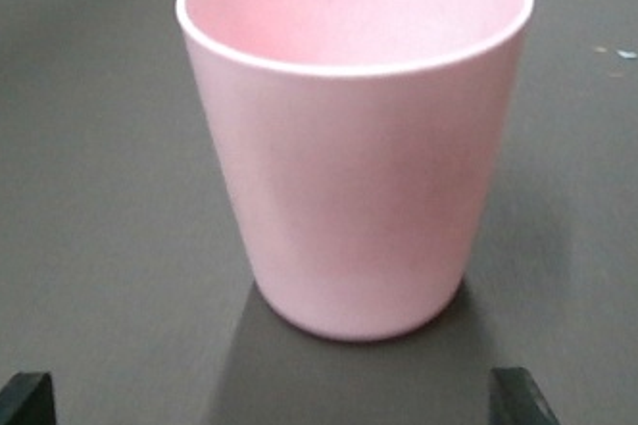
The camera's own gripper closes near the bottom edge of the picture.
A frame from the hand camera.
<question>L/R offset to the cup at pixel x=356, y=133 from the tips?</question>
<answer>17 mm to the right.</answer>
